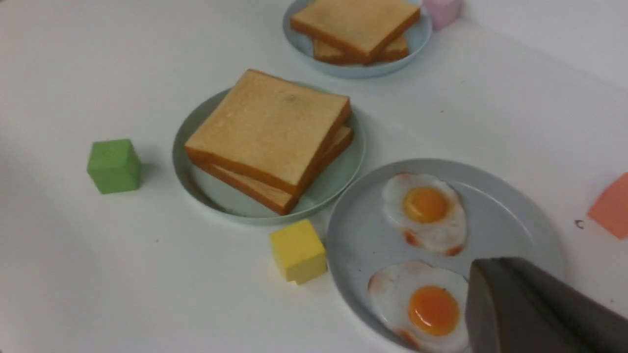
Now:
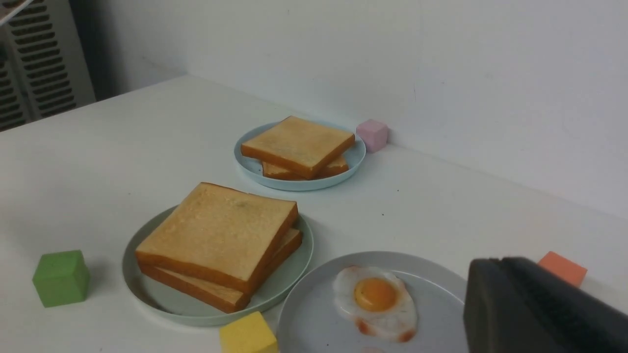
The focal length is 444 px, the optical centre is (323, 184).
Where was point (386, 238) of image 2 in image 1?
[443, 139]
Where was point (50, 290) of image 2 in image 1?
[105, 179]
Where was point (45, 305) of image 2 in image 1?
[101, 191]
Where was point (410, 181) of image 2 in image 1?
[478, 70]
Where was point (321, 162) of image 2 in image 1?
[379, 45]
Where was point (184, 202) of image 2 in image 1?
[231, 91]
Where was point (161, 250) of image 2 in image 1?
[209, 146]
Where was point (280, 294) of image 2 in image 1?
[329, 200]
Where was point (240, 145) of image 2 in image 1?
[289, 17]
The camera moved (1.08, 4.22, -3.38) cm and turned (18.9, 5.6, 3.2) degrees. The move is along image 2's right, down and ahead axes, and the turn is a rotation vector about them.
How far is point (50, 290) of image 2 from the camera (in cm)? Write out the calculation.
Match in image 1: (105, 179)
Lens distortion: small
With the camera's turn undone = (105, 179) rotated by (-18.9, -5.6, -3.2) degrees = (37, 350)
Parallax in y = 350 − 290 = 60 px
Pixels from centre = 350 − 184 = 166 px
Depth = (focal length × move down − pixels from centre × move ahead) ÷ parallax = (444 × 4.22 − 166 × (-3.38)) ÷ 60 = (1873.68 − (-561.08)) ÷ 60 = 2434.76 ÷ 60 = 40.6 cm
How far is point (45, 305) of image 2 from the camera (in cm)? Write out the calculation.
Match in image 1: (101, 191)
Lens distortion: small
With the camera's turn undone = (101, 191) rotated by (-18.9, -5.6, -3.2) degrees = (30, 365)
Parallax in y = 365 − 305 = 60 px
Pixels from centre = 365 − 184 = 181 px
Depth = (focal length × move down − pixels from centre × move ahead) ÷ parallax = (444 × 4.22 − 181 × (-3.38)) ÷ 60 = (1873.68 − (-611.78)) ÷ 60 = 2485.46 ÷ 60 = 41.4 cm
